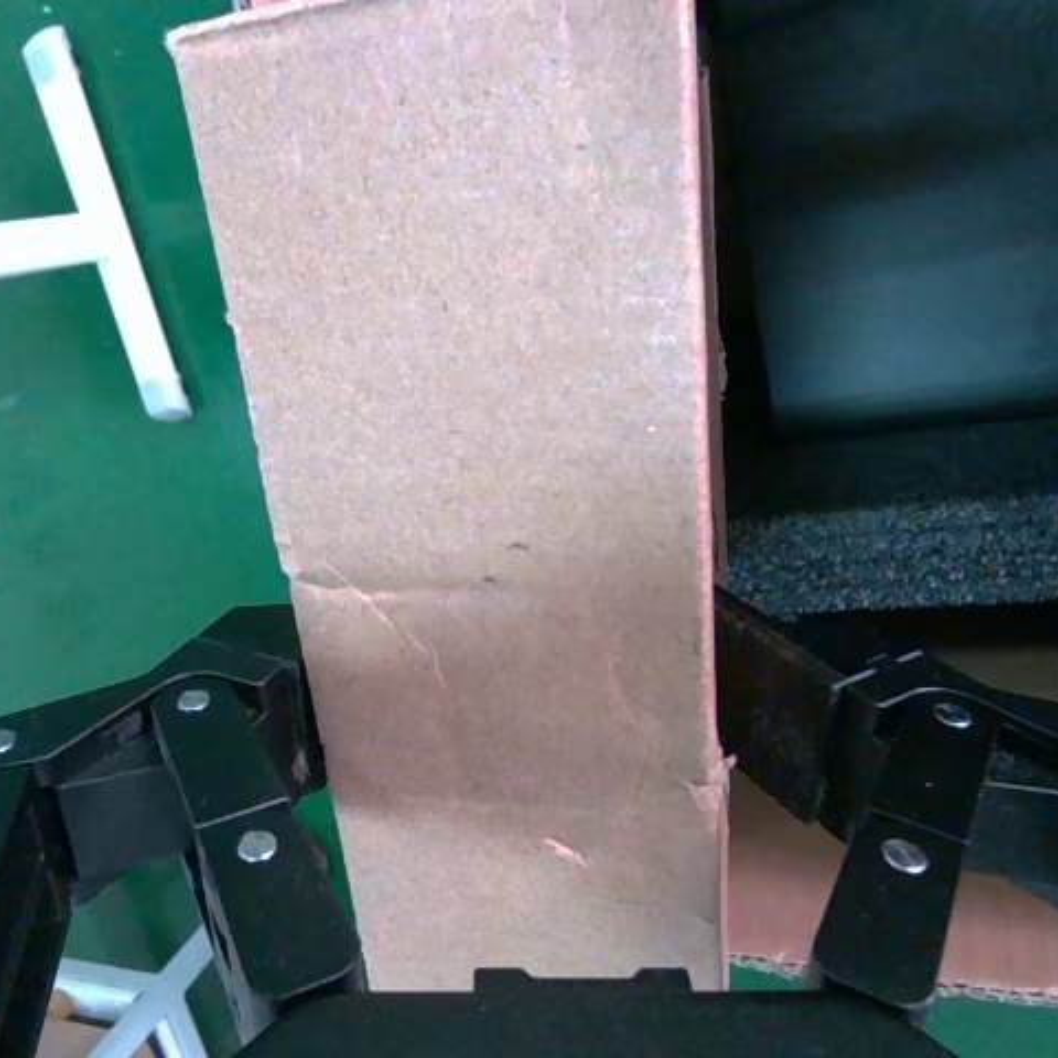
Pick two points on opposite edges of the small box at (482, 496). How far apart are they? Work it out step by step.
Actual size ≈ 5.7 cm
Edges: (270, 511), (714, 481)
Apparent size = √((714 - 270)² + (511 - 481)²) = 445 px
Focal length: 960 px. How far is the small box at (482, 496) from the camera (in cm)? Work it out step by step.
Depth = focal length · actual size / apparent size = 960 · 5.7 / 445 = 12.3 cm
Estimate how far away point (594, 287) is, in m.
0.108
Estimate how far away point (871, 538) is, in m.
0.350
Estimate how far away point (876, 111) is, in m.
0.385
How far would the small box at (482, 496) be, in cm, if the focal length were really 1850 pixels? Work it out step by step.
Depth = focal length · actual size / apparent size = 1850 · 5.7 / 445 = 23.7 cm
